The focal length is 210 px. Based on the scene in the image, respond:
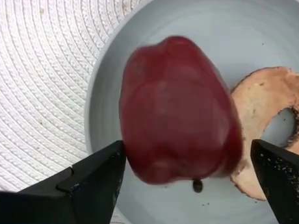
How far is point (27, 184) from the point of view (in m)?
0.158

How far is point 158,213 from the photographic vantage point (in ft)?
0.501

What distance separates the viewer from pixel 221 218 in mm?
154

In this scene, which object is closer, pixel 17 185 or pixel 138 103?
pixel 138 103

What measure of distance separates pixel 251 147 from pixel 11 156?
0.524 feet

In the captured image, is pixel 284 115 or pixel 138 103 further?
pixel 284 115

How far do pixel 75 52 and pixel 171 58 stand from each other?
0.284ft

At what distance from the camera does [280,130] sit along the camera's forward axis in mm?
158

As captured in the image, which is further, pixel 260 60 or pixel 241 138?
pixel 260 60

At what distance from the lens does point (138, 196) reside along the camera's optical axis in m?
0.154

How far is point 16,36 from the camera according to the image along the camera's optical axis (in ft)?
0.521

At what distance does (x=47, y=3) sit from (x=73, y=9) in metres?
0.019

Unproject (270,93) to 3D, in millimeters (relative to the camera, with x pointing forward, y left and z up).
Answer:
(144, -87, 14)

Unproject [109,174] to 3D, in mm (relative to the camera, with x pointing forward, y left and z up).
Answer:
(86, 16, -25)

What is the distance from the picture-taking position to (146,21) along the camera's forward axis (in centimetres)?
14.5

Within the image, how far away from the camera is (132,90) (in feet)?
0.361

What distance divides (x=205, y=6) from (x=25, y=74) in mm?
140
